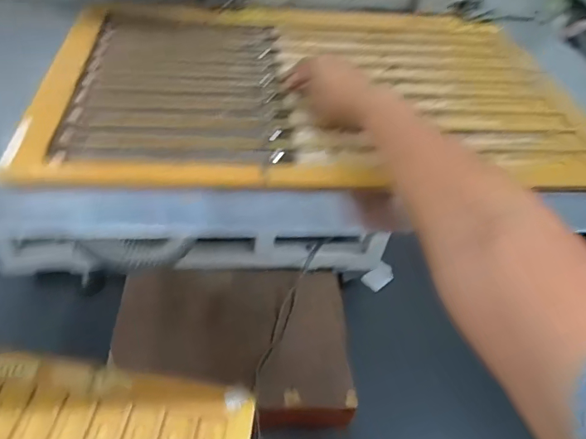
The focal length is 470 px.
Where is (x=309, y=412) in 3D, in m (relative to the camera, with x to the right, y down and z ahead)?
(0.035, 0.438, 1.066)

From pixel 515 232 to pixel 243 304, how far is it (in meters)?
0.99

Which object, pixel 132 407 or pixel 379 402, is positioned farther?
pixel 379 402

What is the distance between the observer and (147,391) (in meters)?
0.56

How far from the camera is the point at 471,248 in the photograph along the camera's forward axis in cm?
31.9

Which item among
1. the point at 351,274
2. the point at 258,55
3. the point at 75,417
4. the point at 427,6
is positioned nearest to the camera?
the point at 75,417

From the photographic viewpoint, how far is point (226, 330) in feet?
3.90

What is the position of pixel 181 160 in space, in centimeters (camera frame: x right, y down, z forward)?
(-11.8, -6.3, 49.0)

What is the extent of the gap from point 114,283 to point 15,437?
932 millimetres

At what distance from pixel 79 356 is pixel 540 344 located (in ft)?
4.52

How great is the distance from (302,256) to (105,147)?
891 millimetres

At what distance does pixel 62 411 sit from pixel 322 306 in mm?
792

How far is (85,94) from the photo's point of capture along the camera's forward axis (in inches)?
21.71

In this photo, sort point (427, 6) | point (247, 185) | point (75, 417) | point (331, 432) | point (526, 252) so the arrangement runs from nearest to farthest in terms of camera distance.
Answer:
point (526, 252)
point (247, 185)
point (75, 417)
point (427, 6)
point (331, 432)

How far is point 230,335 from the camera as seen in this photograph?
3.875 feet

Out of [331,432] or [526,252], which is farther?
[331,432]

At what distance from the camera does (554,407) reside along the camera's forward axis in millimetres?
241

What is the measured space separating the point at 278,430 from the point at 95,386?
0.60 metres

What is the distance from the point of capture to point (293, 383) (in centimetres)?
110.5

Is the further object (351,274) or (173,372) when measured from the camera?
(351,274)

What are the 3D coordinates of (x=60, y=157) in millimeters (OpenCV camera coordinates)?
(-238, -63, 466)

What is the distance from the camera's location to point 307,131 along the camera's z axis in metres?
0.55

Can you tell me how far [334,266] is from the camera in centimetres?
143.4
